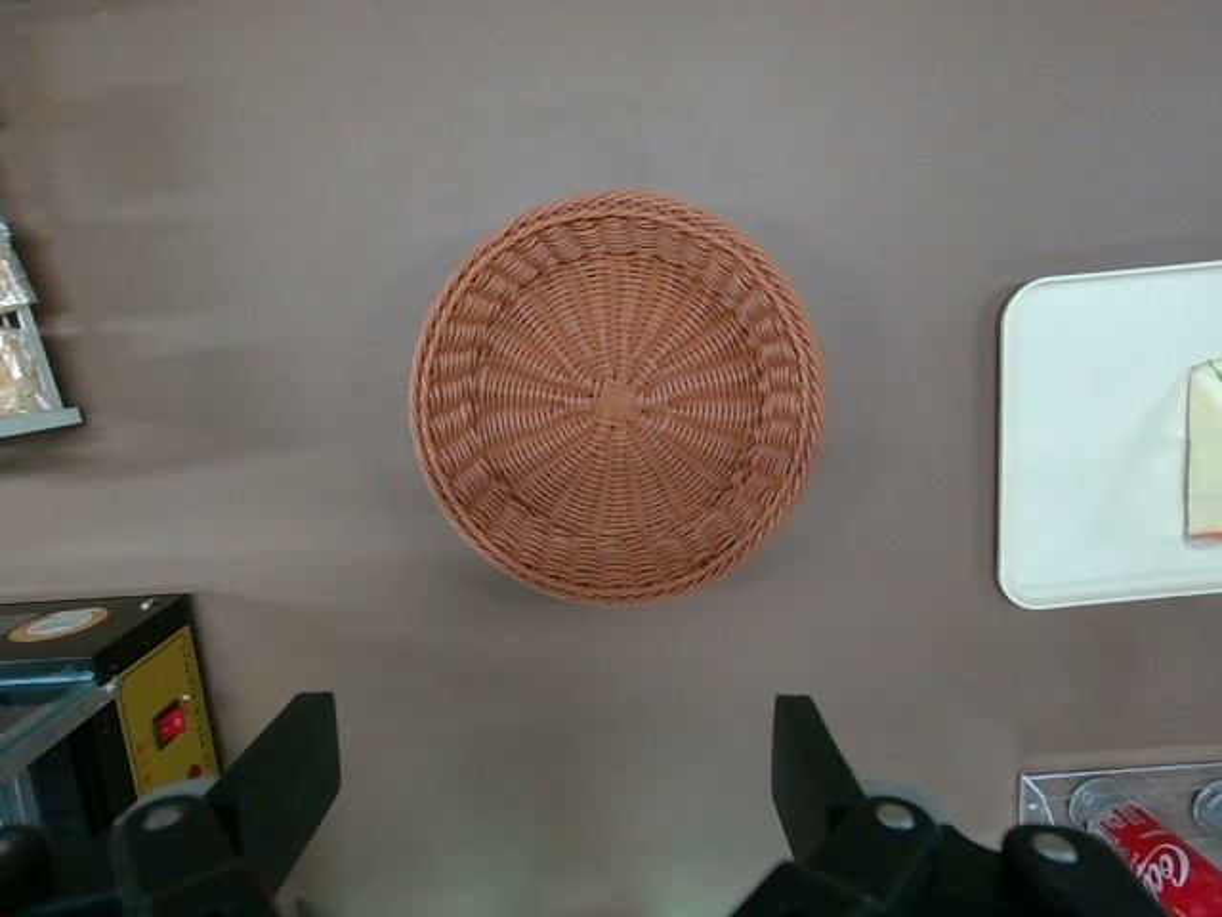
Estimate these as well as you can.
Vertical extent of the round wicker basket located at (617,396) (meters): 0.060
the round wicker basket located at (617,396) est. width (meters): 0.291
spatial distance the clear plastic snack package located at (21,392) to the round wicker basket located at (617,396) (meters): 0.447
